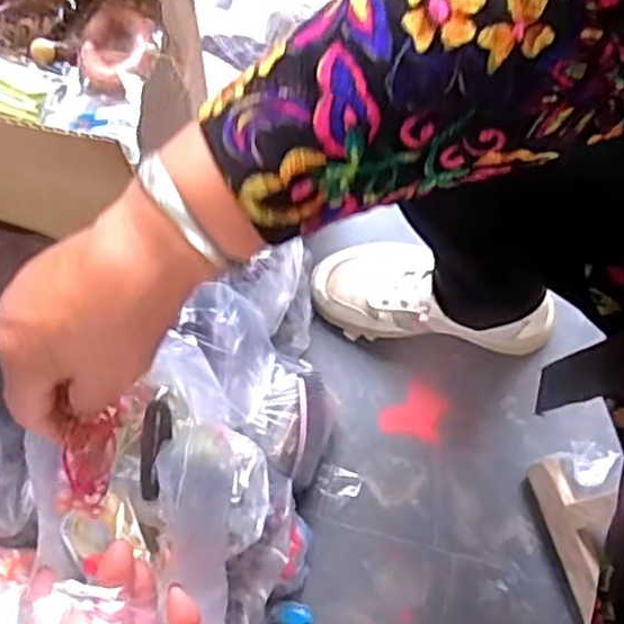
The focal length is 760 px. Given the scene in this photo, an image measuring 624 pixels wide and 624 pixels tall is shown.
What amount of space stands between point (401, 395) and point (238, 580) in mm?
264

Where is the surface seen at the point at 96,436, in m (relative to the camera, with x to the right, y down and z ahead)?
(-0.112, 0.065, 0.385)

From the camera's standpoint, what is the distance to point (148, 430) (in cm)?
50.5

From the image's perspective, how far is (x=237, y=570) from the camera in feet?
2.01

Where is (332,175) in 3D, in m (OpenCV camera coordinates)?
(0.008, -0.053, 0.304)

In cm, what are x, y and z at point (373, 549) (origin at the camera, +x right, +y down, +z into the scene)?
(5.9, 23.2, 72.6)

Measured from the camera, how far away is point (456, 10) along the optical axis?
0.29 m

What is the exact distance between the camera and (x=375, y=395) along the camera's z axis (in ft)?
2.53

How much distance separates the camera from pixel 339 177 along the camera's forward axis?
305 millimetres

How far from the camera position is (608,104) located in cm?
31.8

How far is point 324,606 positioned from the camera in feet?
2.31

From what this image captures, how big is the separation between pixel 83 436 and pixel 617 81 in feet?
0.95

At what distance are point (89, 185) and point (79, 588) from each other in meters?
0.25

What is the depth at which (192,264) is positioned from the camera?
0.31 m

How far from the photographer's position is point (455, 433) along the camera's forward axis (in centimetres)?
76.8
